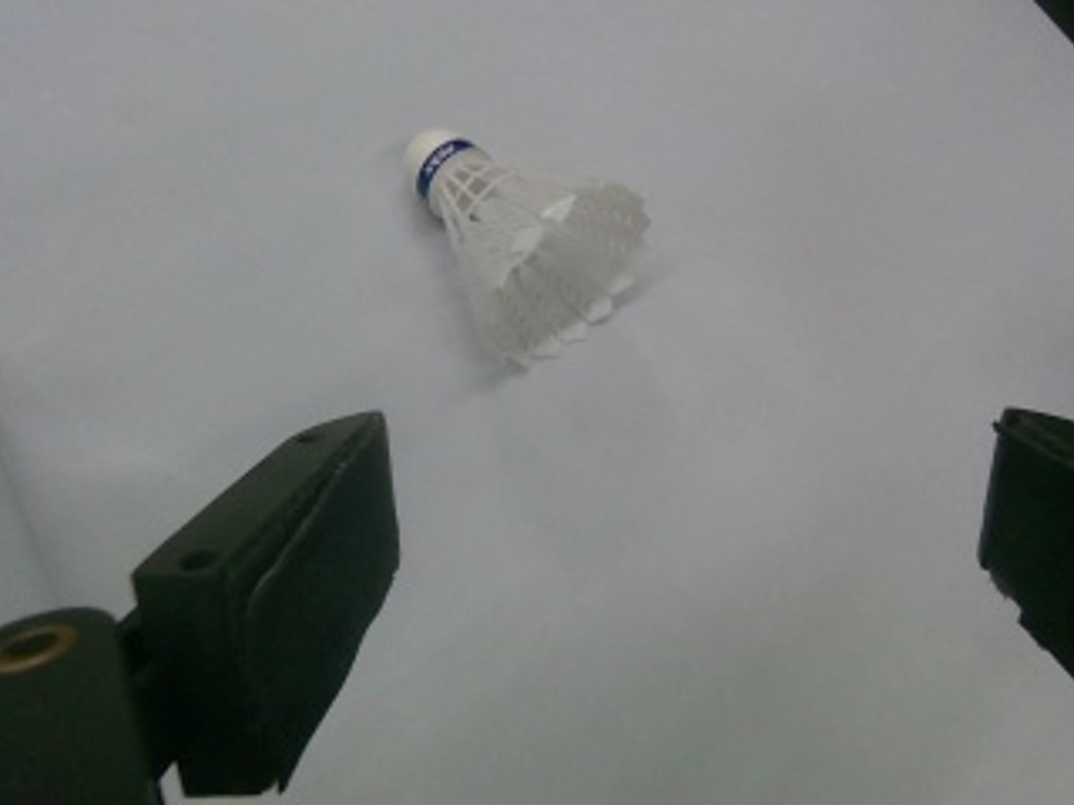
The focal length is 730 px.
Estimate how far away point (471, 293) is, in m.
0.211
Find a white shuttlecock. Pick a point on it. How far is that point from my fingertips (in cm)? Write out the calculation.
Where the fingertips would meet: at (680, 451), depth ≈ 11.4 cm
White shuttlecock: at (545, 229), depth ≈ 19.2 cm
Forward = object depth - fingertip depth = 19.2 - 11.4 = 7.8 cm
Right of the fingertips ≈ -2.9 cm
Down from the fingertips ≈ -5.3 cm
Total distance = √(forward² + right² + down²) = √(7.8² + (-2.9)² + (-5.3)²) = 9.9 cm
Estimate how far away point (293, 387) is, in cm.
21.3
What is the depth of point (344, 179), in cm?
24.3
